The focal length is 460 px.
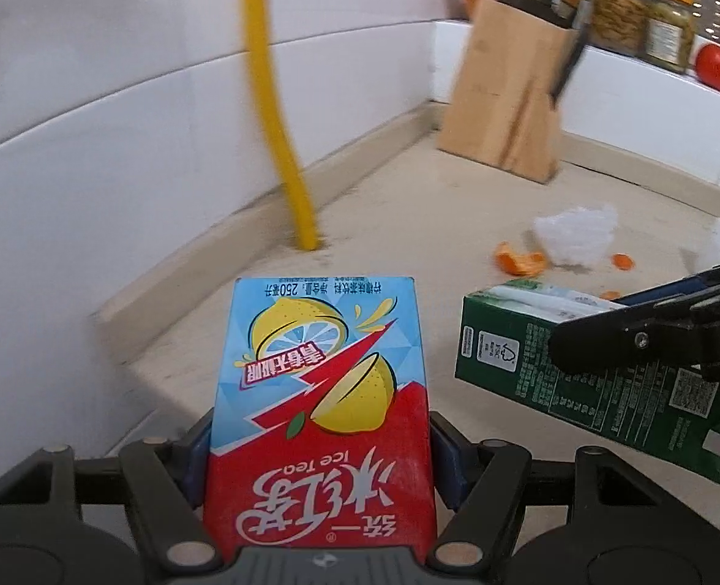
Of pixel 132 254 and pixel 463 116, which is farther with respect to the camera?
pixel 463 116

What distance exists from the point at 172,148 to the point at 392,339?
22.7 cm

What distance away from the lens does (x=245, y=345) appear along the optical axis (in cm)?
13.6

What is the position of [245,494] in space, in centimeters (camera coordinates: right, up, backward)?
(-2.9, -5.2, -10.7)

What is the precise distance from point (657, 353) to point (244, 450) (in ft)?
0.430

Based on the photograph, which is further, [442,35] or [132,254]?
[442,35]

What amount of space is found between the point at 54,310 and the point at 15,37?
16.6 centimetres

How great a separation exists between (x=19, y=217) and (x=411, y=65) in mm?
512

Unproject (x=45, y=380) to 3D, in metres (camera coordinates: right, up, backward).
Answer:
(-0.201, -0.055, -0.240)

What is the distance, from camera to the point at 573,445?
23.6 cm

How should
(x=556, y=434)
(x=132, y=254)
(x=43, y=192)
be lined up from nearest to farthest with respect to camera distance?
(x=43, y=192), (x=556, y=434), (x=132, y=254)

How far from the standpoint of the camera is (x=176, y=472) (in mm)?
95

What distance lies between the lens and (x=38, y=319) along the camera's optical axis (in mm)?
227

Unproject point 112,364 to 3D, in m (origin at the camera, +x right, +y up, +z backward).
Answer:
(-0.176, -0.050, -0.289)

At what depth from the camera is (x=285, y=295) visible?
5.83 inches

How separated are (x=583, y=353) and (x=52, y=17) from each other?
298 millimetres

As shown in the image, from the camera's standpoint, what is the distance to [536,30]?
416 mm

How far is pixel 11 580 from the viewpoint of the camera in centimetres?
4.1

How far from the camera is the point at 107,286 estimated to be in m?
0.270

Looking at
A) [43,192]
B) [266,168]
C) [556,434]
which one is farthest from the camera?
[266,168]

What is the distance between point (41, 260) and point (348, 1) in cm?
36.8

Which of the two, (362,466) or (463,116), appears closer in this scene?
(362,466)

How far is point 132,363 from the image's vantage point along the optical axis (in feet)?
0.926
